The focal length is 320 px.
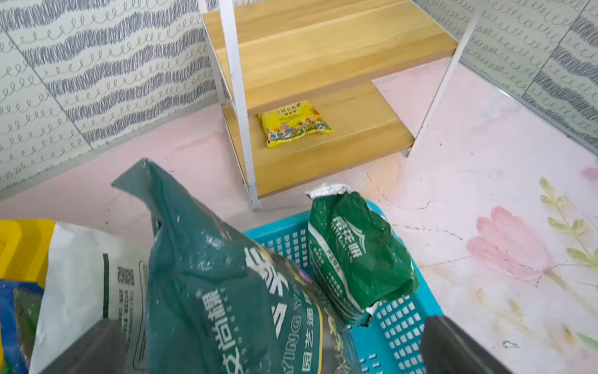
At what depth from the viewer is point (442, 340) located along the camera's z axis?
94 millimetres

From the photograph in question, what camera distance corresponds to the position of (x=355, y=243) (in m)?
0.298

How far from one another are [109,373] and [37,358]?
0.429 ft

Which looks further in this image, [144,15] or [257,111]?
[144,15]

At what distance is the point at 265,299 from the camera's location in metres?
0.176

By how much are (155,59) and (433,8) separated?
67.4 cm

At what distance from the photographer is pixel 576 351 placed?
427 millimetres

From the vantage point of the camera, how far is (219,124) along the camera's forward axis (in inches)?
23.55

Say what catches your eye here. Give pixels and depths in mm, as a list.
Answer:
- turquoise plastic basket (394, 351): 411 mm
- tall dark-green plastic bag (217, 273): 162 mm

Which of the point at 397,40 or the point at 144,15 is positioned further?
the point at 144,15

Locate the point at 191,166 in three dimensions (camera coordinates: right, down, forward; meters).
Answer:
(-0.192, -0.035, 0.549)

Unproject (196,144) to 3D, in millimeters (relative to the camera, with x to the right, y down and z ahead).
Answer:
(-193, -75, 573)

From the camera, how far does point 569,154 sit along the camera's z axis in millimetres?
578

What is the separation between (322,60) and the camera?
379mm

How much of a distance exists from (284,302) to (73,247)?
0.155 meters

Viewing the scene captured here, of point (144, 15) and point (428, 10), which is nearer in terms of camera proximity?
point (144, 15)

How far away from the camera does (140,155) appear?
56.0cm

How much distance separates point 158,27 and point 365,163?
40.3cm
